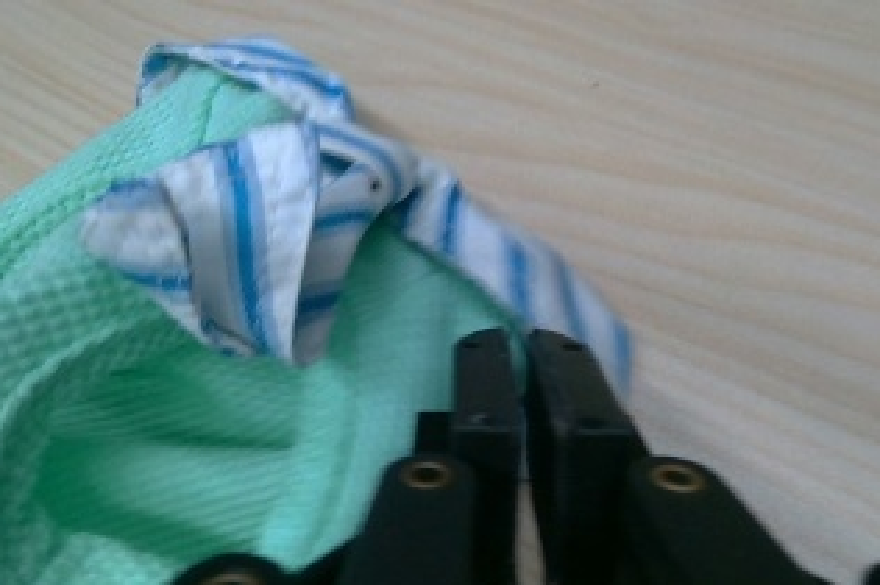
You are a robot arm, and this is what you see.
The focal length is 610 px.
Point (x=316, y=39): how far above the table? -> Point (x=316, y=39) is 0.000 m above the table.
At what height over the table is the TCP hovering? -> To bring its tips level with the table, the hand must descend 0.018 m.
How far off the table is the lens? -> The camera is 0.122 m above the table.
